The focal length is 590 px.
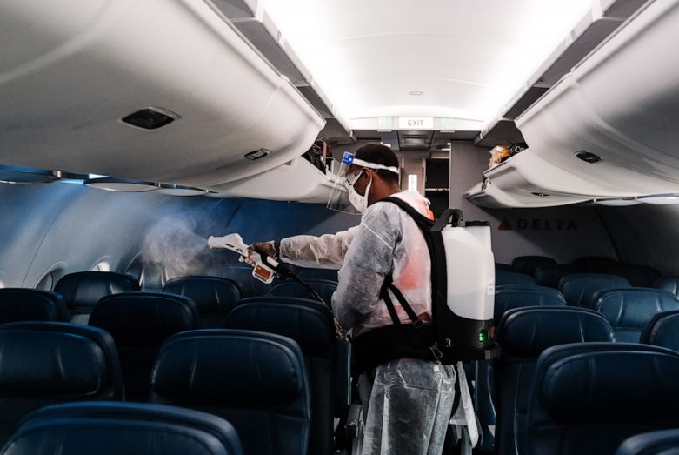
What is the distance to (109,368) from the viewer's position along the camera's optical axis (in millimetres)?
2336

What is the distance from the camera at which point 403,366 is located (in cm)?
277

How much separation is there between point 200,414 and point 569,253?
11902mm

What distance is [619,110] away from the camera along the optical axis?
2566 mm

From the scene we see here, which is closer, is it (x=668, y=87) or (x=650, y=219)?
(x=668, y=87)

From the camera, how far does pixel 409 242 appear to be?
2.71 metres

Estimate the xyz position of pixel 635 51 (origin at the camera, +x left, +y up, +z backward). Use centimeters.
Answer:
(-105, 62, -208)

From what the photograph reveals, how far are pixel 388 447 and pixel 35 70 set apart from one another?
212cm

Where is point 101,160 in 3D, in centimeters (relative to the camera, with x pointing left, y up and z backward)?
(126, 35, -316)

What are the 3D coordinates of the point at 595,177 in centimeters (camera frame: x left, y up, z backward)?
(-188, 36, -430)

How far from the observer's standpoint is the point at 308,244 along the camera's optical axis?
12.0 feet

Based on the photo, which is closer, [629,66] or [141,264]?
[629,66]

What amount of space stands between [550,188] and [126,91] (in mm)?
4536

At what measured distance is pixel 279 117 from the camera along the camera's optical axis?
3515mm

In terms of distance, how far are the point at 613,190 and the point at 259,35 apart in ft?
10.2

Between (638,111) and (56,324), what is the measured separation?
8.37 feet

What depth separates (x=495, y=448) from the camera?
304 cm

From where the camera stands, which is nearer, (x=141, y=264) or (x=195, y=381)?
(x=195, y=381)

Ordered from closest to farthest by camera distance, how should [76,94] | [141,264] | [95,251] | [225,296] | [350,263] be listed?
[76,94]
[350,263]
[225,296]
[95,251]
[141,264]

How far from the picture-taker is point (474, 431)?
2952mm

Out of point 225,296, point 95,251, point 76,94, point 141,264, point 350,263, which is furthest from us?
point 141,264

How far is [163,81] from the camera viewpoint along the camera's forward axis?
217 cm

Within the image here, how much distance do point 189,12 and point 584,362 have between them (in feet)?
5.95
